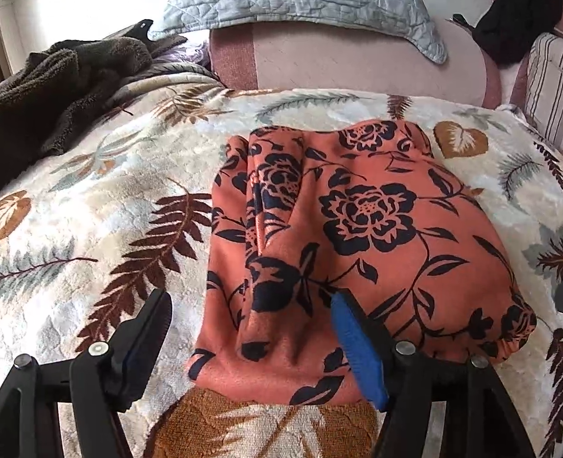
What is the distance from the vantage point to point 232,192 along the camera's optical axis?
0.23 m

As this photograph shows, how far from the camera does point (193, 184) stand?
0.950 feet

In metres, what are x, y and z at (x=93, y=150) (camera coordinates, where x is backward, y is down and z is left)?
(-0.340, -0.119, 0.282)

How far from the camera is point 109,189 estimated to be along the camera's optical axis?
9.73 inches

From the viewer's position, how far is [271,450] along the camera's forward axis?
0.400ft

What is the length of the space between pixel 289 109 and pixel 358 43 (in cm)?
26.4

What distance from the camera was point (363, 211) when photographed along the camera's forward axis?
0.647ft

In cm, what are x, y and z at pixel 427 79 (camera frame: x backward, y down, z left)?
(-53.8, -35.4, -36.6)

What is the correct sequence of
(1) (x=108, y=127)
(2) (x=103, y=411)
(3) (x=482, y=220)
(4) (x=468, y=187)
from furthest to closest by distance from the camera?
(1) (x=108, y=127) > (4) (x=468, y=187) > (3) (x=482, y=220) > (2) (x=103, y=411)

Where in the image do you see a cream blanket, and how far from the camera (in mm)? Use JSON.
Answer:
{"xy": [78, 226], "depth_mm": 227}

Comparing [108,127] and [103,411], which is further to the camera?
[108,127]

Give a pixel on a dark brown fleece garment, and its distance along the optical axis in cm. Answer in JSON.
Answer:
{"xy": [41, 108], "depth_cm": 31.2}

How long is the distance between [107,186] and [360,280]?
0.26m

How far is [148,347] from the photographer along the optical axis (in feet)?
0.26

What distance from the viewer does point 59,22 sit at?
0.54 metres

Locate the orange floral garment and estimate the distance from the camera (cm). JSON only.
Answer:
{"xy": [364, 235], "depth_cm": 18.3}

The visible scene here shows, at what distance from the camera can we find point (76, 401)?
0.148ft

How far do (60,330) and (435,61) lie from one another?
0.79 metres

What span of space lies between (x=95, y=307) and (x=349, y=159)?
25.1cm

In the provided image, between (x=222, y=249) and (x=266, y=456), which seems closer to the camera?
(x=266, y=456)
